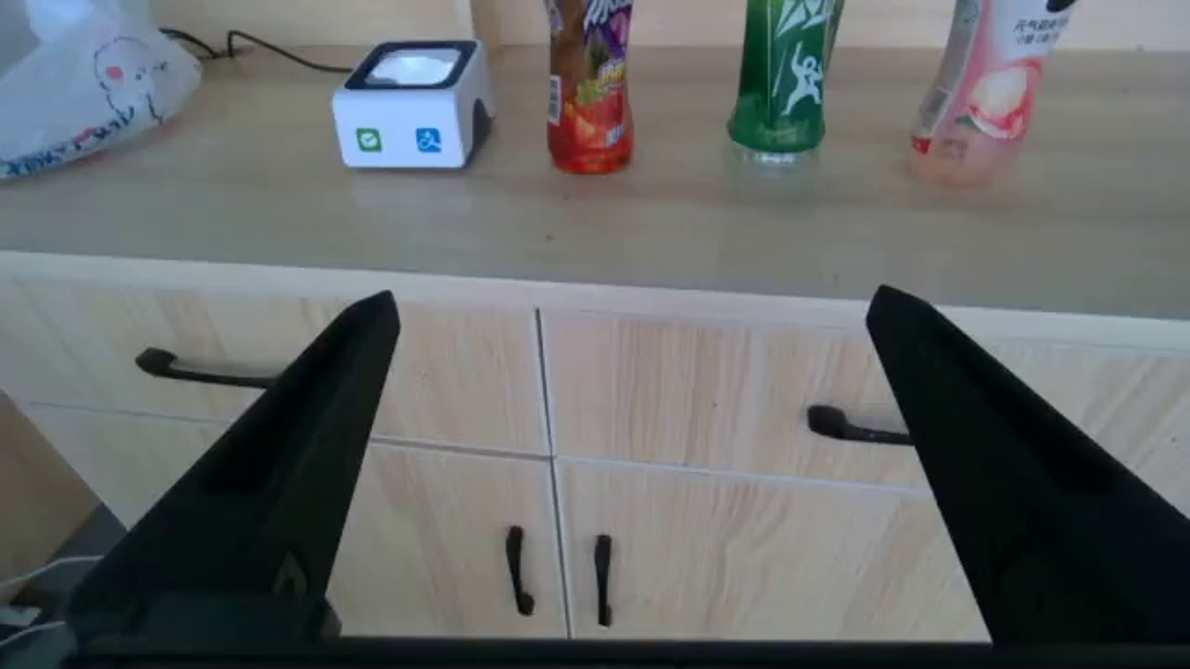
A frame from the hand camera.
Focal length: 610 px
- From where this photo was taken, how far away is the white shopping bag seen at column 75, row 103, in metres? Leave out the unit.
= 0.50
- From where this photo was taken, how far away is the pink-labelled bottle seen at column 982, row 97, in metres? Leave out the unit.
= 0.39
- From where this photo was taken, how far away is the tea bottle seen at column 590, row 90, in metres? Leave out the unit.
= 0.42
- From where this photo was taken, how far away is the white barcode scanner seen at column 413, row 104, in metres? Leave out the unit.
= 0.45
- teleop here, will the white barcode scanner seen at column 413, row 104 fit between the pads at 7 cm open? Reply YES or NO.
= NO
